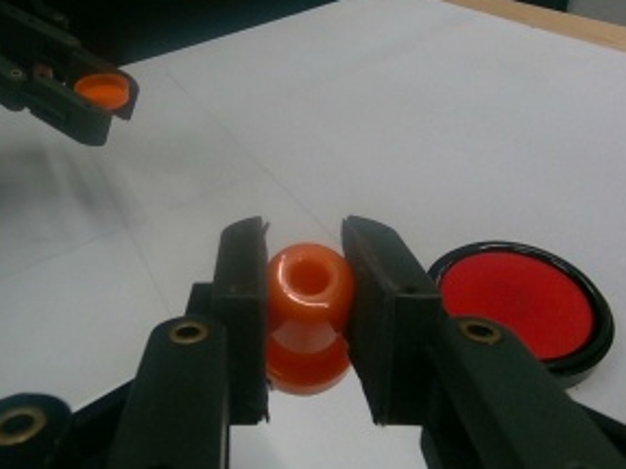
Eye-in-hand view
Query: For the surface at x=267, y=186 and the orange spool-shaped stamp at x=308, y=310, which is farther from the camera? Answer in a sentence.
Result: Comparing the orange spool-shaped stamp at x=308, y=310 and the surface at x=267, y=186, the more distant object is the surface at x=267, y=186.
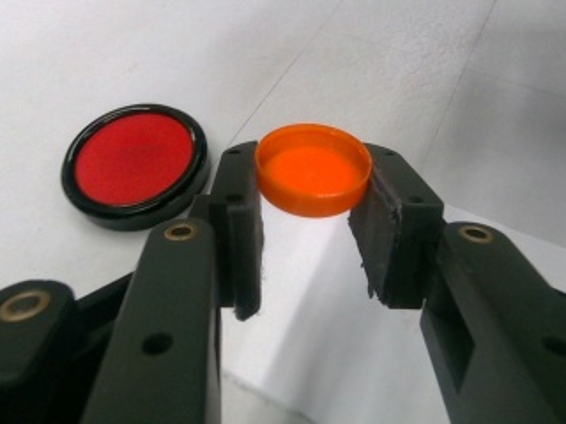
Query: For the red disc at x=135, y=161 and the surface at x=405, y=354, which is farther from the camera? Answer in a sentence.
Result: Comparing the surface at x=405, y=354 and the red disc at x=135, y=161, the more distant object is the red disc at x=135, y=161.
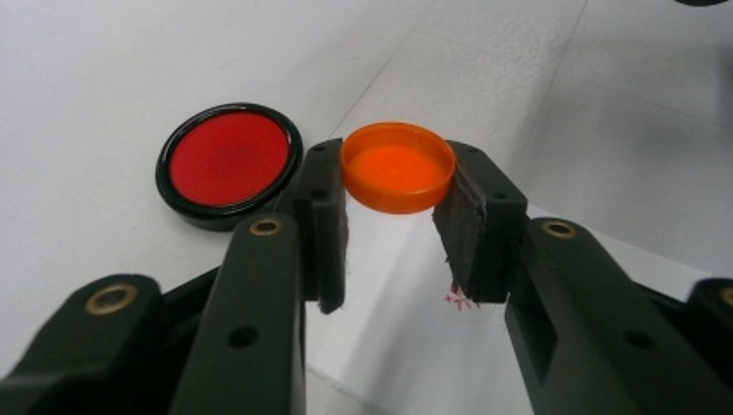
Query: For the surface at x=83, y=208 and the orange cap at x=398, y=165, which is farther from the camera? Answer in a sentence.
Result: Comparing the orange cap at x=398, y=165 and the surface at x=83, y=208, the more distant object is the surface at x=83, y=208.
